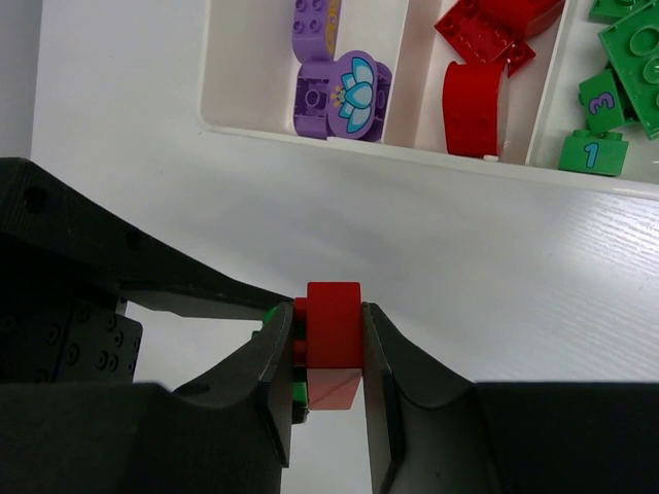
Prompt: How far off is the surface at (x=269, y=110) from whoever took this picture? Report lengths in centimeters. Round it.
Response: 35 cm or so.

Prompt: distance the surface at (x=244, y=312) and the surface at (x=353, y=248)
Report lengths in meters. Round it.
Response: Around 0.19 m.

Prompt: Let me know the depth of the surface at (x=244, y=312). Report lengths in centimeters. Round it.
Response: It's about 16 cm away.

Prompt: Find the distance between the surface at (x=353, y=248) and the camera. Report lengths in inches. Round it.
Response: Estimated at 14 in.

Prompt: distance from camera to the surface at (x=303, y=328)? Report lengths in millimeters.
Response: Close to 138 mm.

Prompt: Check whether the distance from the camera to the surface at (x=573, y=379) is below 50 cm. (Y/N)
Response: Y

